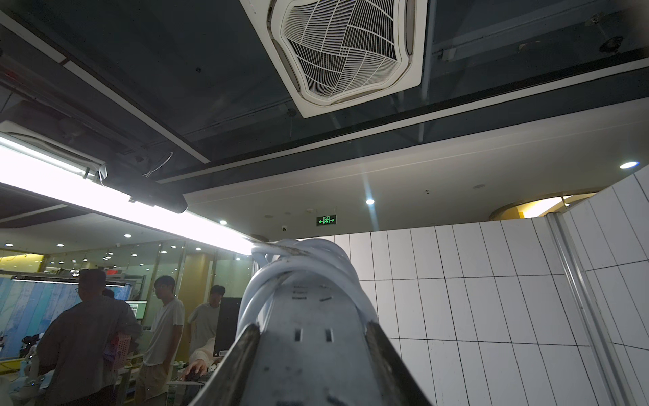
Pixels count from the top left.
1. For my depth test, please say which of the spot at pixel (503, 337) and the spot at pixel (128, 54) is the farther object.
The spot at pixel (128, 54) is further.
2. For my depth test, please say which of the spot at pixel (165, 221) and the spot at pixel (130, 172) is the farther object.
The spot at pixel (165, 221) is further.
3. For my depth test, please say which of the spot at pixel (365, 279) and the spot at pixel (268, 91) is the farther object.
The spot at pixel (268, 91) is further.
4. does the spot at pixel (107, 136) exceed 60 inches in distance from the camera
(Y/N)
Y
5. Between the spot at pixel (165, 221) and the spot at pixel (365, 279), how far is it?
They're about 25.4 inches apart.
